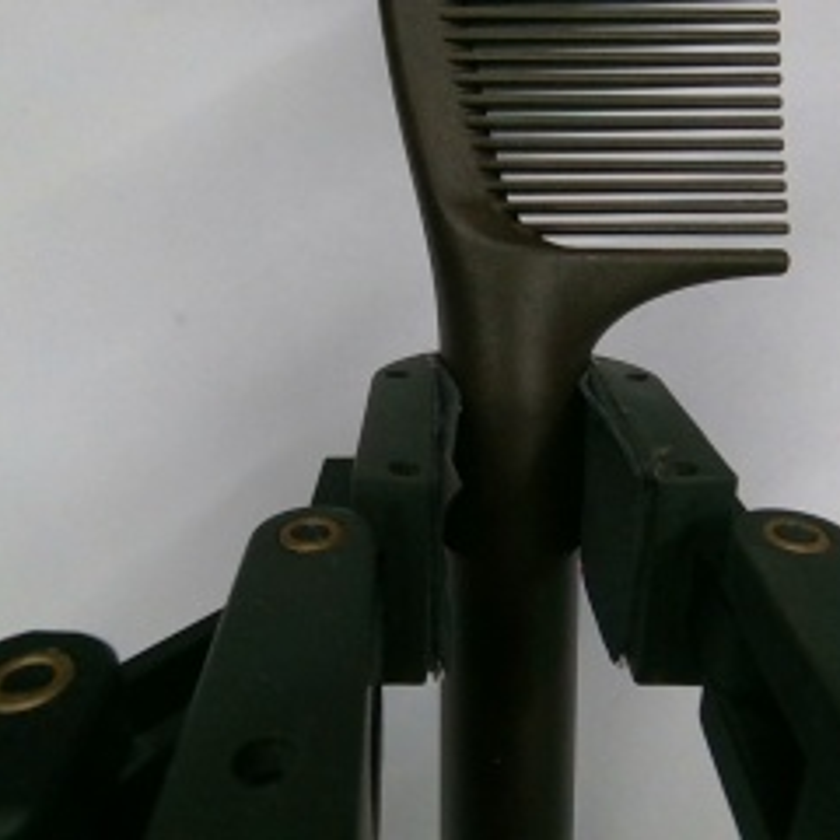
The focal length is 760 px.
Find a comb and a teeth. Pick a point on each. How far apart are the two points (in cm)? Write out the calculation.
Comb: pixel (589, 110), depth ≈ 9.8 cm
Teeth: pixel (624, 152), depth ≈ 9.8 cm
Offset in the image plane ≈ 0.7 cm
Depth offset = 9.8 - 9.8 = 0.0 cm
Distance = √(offset in the image plane² + depth offset²) = √(0.7² + 0.0²) = 0.7 cm
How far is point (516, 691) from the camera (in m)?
0.10
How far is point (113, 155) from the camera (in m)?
0.19
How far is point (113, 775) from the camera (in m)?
0.06
